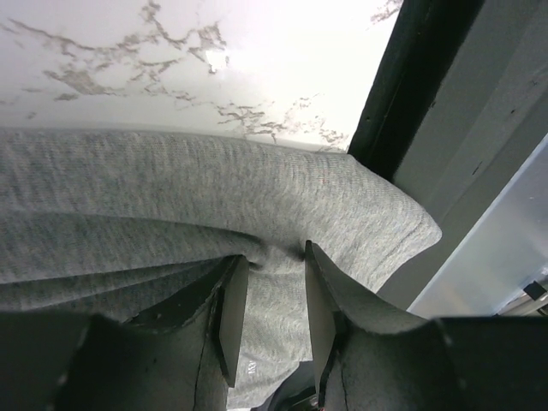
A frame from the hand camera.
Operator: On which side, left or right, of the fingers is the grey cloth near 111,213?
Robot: I'd say left.
